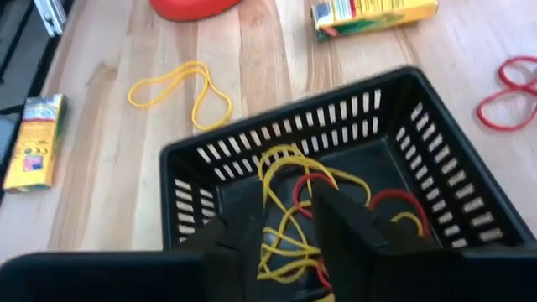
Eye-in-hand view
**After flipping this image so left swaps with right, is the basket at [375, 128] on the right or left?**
left

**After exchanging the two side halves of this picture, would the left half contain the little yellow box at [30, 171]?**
no

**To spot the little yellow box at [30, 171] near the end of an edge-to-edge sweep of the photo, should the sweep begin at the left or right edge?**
right

